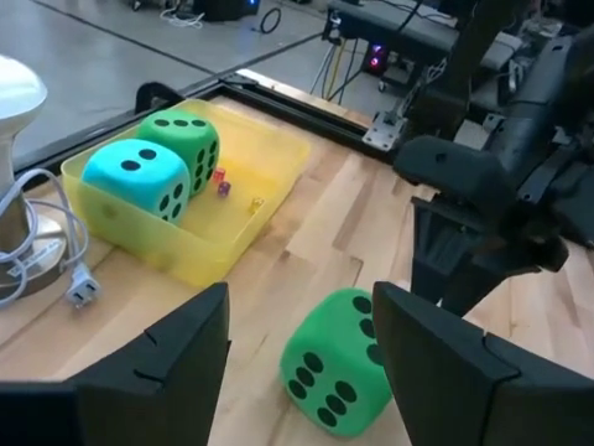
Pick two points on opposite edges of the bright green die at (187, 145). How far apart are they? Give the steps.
Real span ≈ 9.2 cm
Endpoints: (157, 113), (212, 171)
Span in pixels = √((212 − 157)² + (171 − 113)²) = 80 px
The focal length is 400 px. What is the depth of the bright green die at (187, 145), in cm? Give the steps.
Depth = focal length × real span ÷ span in pixels = 400 × 9.2 ÷ 80 = 46.0 cm
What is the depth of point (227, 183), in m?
0.507
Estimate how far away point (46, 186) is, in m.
0.440
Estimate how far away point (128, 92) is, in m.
2.683
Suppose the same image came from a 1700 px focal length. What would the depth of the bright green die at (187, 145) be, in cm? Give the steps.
Depth = focal length × real span ÷ span in pixels = 1700 × 9.2 ÷ 80 = 195.5 cm
